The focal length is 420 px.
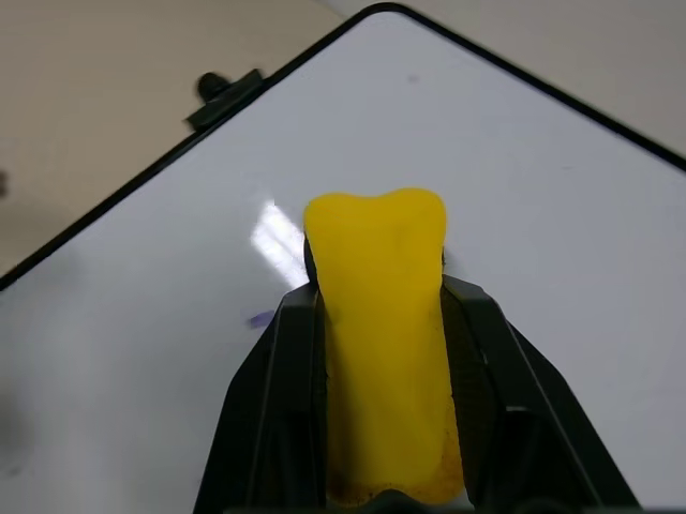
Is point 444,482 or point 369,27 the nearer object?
point 444,482

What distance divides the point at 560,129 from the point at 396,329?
90mm

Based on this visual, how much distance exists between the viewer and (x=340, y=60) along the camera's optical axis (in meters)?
0.15

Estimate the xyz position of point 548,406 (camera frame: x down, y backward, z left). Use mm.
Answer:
(22, -62, -31)

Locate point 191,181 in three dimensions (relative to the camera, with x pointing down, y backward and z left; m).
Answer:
(-0.025, -0.138, 0.048)

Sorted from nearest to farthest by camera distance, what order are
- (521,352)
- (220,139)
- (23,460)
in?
(521,352) → (23,460) → (220,139)

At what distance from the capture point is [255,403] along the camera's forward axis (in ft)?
0.21

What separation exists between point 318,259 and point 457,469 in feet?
0.17

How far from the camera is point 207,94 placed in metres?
0.15

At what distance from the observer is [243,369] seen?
0.07m

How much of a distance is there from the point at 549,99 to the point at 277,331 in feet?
0.39

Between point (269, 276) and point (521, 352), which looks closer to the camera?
point (521, 352)

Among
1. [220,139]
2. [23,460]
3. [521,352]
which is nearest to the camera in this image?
[521,352]

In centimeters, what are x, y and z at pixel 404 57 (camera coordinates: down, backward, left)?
(-7.1, -15.0, -2.4)

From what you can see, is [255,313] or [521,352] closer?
[521,352]

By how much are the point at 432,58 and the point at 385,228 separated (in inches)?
3.28

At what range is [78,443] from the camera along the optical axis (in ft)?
0.35

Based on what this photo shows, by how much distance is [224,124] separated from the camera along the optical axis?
14.7 cm

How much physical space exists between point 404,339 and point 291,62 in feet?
0.38

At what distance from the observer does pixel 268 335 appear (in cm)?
7.9

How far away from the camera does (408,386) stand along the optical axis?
8.6 centimetres

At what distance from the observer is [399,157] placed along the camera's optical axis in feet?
0.44

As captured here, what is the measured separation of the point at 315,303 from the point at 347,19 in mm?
125
